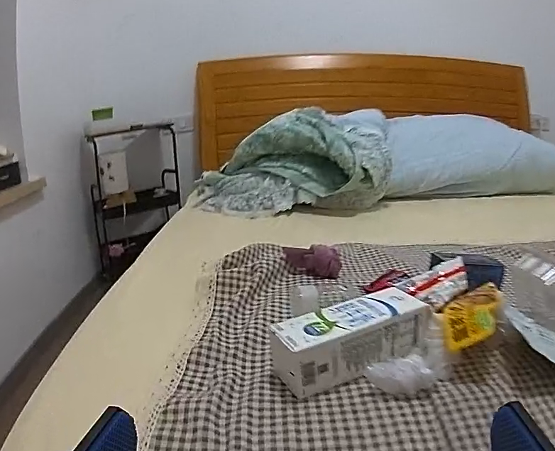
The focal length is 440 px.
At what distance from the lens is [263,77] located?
207.0 centimetres

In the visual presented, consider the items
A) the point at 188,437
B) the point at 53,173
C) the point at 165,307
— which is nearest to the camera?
the point at 188,437

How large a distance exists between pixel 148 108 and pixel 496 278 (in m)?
1.904

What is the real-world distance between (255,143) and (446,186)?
0.688m

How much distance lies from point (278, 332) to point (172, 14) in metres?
2.018

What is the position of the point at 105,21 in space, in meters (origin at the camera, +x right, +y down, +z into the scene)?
(-0.903, -1.086, 1.990)

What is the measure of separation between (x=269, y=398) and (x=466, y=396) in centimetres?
22.7

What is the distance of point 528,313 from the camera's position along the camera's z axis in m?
0.623

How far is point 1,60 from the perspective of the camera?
1.346 m

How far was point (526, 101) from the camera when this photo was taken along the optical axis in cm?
206.0

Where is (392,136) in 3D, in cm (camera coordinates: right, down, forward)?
(42.7, -34.2, 159.0)

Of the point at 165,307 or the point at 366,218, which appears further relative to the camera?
the point at 366,218

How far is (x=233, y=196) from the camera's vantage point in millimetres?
1403

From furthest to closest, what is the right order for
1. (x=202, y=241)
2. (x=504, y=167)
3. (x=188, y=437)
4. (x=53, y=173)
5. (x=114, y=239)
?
(x=114, y=239), (x=53, y=173), (x=504, y=167), (x=202, y=241), (x=188, y=437)

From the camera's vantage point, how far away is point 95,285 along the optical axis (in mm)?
1983

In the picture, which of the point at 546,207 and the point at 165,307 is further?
the point at 546,207

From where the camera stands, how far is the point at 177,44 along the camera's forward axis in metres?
2.056

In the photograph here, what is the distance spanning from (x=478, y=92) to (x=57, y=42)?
6.759 feet

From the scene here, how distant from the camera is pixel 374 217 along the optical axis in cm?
127.9

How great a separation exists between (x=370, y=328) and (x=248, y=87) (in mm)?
1793

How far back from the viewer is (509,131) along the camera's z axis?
5.197 feet

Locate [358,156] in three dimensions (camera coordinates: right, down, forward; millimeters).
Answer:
(241, -210, 1293)

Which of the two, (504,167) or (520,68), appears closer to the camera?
(504,167)
